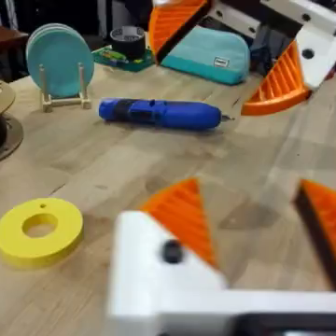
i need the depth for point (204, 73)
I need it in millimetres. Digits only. 774
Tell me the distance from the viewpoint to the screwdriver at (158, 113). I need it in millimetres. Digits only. 557
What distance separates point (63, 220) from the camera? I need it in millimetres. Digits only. 370
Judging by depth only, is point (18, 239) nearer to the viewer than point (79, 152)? Yes.
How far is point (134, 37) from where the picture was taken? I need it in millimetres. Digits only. 819
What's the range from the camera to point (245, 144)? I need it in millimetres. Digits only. 557
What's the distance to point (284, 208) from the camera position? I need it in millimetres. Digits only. 432
